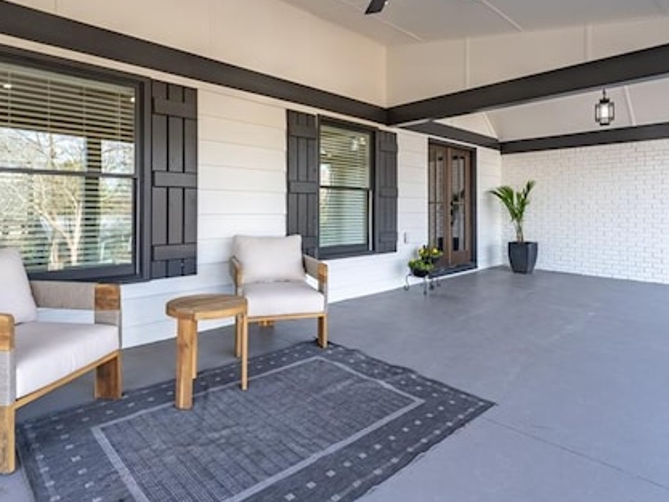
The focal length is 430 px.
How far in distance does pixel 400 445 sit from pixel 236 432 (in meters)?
0.83

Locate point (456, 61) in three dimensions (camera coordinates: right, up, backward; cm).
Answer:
(138, 215, -476)

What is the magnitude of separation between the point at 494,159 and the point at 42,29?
7.38 metres

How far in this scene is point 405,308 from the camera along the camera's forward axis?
16.2 feet

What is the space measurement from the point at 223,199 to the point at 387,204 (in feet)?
8.10

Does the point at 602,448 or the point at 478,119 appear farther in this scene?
the point at 478,119

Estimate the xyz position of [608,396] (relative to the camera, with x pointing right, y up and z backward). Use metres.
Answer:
(1.66, -0.87, -2.72)

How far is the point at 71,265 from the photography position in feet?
10.7

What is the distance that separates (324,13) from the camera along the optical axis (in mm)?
4448

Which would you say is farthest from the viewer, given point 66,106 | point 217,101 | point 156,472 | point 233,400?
point 217,101

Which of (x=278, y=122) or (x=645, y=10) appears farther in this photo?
(x=278, y=122)

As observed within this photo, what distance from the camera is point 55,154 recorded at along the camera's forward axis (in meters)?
3.12

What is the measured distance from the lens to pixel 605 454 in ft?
6.90

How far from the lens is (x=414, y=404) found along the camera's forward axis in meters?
2.60

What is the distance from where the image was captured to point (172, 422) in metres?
2.37

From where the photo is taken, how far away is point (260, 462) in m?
2.03

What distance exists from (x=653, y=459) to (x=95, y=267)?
3659mm

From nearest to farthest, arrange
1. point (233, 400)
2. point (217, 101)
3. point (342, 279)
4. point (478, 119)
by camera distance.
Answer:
1. point (233, 400)
2. point (217, 101)
3. point (342, 279)
4. point (478, 119)

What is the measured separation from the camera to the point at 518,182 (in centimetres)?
815

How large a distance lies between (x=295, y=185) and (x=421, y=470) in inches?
128

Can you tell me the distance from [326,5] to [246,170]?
1.86 metres

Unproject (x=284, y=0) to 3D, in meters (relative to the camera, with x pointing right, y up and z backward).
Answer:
(-0.51, 2.59, -4.27)

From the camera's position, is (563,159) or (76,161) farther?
(563,159)
